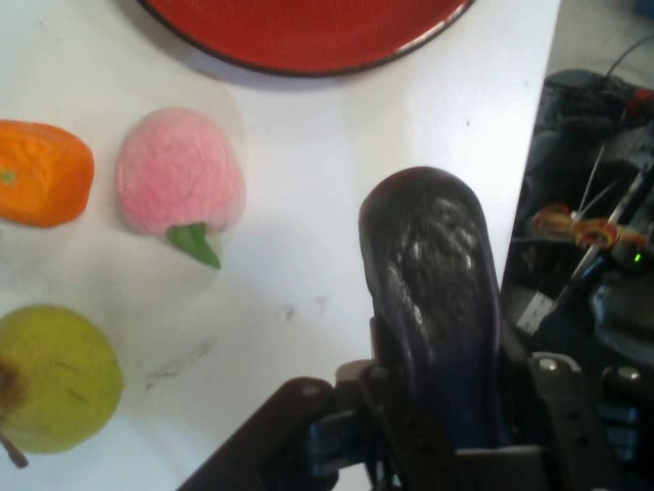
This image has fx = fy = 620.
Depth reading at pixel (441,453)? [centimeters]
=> 10.1 cm
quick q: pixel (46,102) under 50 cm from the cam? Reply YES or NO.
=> YES
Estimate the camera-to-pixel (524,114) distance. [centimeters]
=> 37.7 cm
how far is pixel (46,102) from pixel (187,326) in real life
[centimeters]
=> 15.3 cm
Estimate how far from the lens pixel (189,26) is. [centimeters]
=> 34.1 cm
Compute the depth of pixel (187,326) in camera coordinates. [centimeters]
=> 37.2 cm
